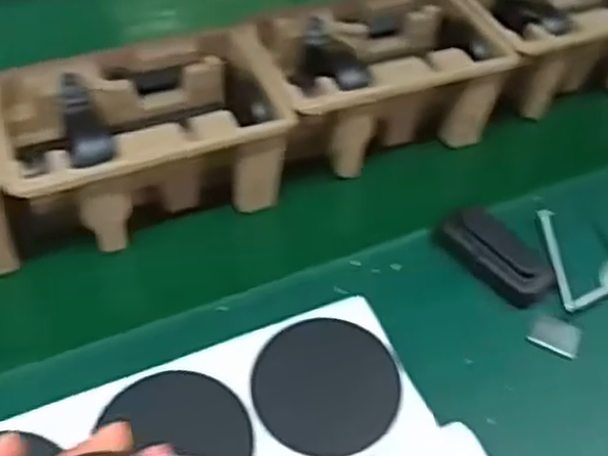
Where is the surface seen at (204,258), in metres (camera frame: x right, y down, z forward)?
(-0.095, 0.029, 0.716)

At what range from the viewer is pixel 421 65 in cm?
66.2

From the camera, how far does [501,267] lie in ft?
2.032

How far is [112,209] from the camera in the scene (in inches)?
23.70

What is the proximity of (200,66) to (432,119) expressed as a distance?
0.235 meters

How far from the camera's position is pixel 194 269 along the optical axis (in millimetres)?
711

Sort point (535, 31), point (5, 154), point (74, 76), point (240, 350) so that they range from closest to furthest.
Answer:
point (240, 350), point (5, 154), point (74, 76), point (535, 31)

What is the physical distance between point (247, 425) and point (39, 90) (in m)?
0.353

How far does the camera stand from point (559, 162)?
2.563 feet

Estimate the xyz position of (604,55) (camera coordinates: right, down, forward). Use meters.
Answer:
(0.324, -0.186, 0.788)

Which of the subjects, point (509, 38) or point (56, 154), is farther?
point (509, 38)

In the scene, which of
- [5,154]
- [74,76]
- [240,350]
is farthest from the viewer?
[74,76]

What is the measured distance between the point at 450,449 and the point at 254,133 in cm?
28.6

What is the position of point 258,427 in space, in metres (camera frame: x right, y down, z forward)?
(-0.028, 0.121, 0.450)

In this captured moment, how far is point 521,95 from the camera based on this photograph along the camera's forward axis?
761 millimetres

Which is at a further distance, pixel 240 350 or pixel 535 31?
pixel 535 31

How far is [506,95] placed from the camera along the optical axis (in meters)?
0.745

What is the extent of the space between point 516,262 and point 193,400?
0.993ft

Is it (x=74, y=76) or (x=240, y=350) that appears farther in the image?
(x=74, y=76)

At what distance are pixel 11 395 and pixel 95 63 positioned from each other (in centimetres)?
28.7

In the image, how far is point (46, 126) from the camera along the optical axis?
633mm

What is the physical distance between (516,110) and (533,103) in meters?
0.021

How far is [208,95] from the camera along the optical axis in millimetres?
663
